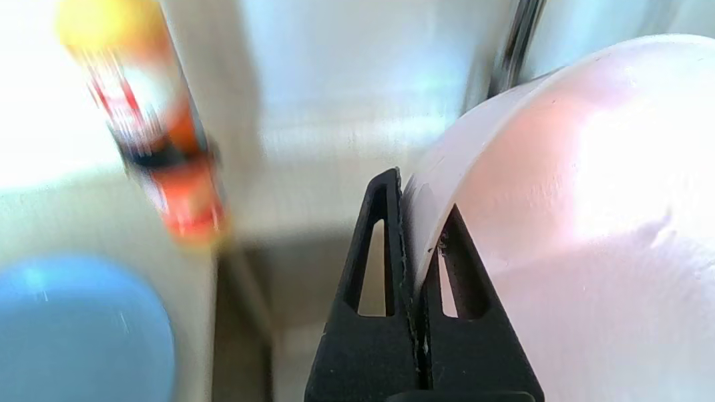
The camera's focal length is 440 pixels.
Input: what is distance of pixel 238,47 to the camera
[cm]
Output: Roughly 38.2 centimetres.
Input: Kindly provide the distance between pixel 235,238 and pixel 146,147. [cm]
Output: Roughly 13.1 centimetres.
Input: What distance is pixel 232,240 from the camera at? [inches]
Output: It's 15.8 inches away.
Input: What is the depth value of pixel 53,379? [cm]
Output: Estimated at 30.1 centimetres.
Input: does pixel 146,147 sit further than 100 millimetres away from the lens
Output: Yes
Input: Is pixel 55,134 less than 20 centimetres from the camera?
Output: No
